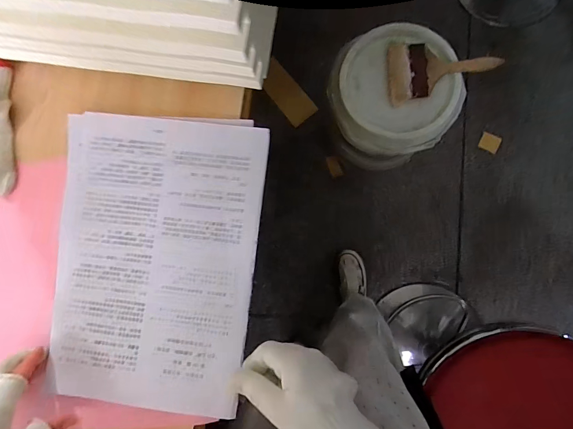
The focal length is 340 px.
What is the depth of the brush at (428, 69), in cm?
68.2
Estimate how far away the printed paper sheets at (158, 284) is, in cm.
35.3
